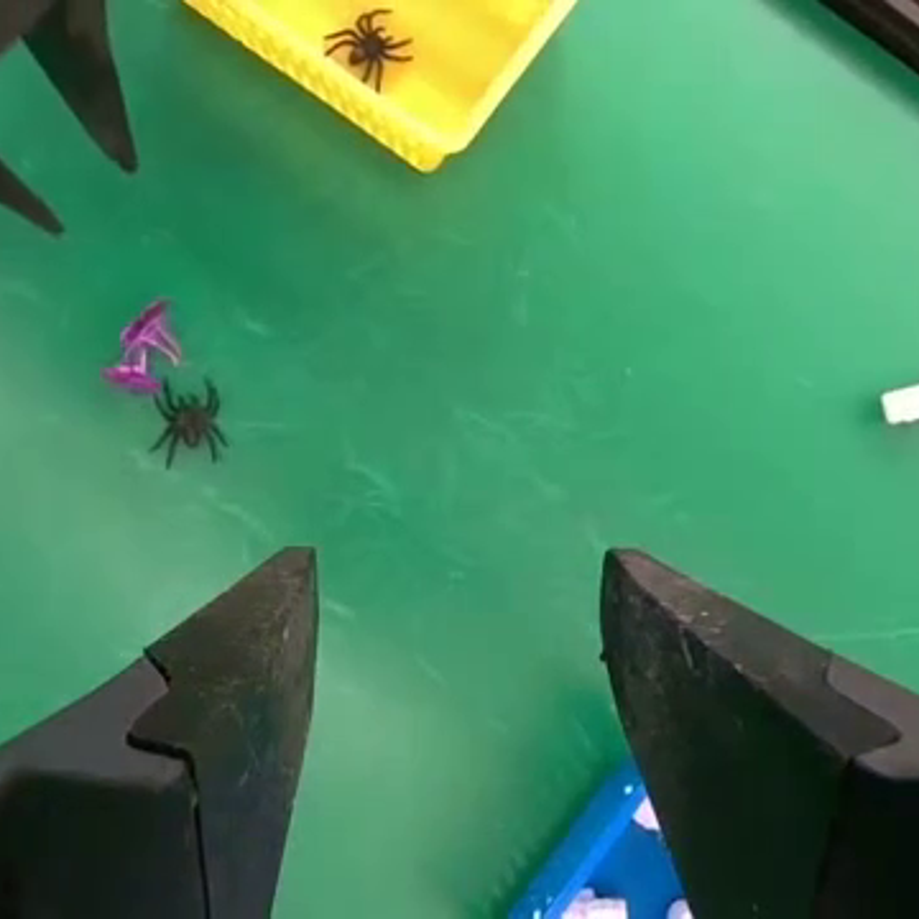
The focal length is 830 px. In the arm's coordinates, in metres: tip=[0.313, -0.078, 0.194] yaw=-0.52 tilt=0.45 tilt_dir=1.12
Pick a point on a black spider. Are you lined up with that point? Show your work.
Black spider: pixel (368, 42)
Spot straight below the gripper: (447, 552)
Offset right in the image ≈ -0.029 m
Offset up in the image ≈ 0.194 m
Image right, in the arm's axes = (cos(yaw), sin(yaw)) = (cos(-0.52), sin(-0.52)) = (0.868, -0.497)
Image up, in the arm's axes = (-sin(yaw), cos(yaw)) = (0.497, 0.868)
Move = offset right × image right + offset up × image up = -0.029 × (0.868, -0.497) + 0.194 × (0.497, 0.868) = (0.071, 0.183) m
Target = tip + move = (0.313, -0.078) + (0.071, 0.183) = (0.384, 0.105) m
Distance to move = √(0.071² + 0.183²) = 0.196 m
Lined up (within 0.02 m)? 0.196 ≥ 0.02, so no
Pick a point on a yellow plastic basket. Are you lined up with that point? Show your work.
Yellow plastic basket: pixel (460, 80)
Spot straight below the gripper: (447, 552)
Offset right in the image ≈ 0.006 m
Offset up in the image ≈ 0.179 m
Image right, in the arm's axes = (cos(yaw), sin(yaw)) = (cos(-0.52), sin(-0.52)) = (0.868, -0.497)
Image up, in the arm's axes = (-sin(yaw), cos(yaw)) = (0.497, 0.868)
Move = offset right × image right + offset up × image up = 0.006 × (0.868, -0.497) + 0.179 × (0.497, 0.868) = (0.094, 0.152) m
Target = tip + move = (0.313, -0.078) + (0.094, 0.152) = (0.407, 0.074) m
Distance to move = √(0.094² + 0.152²) = 0.179 m
Lined up (within 0.02 m)? 0.179 ≥ 0.02, so no
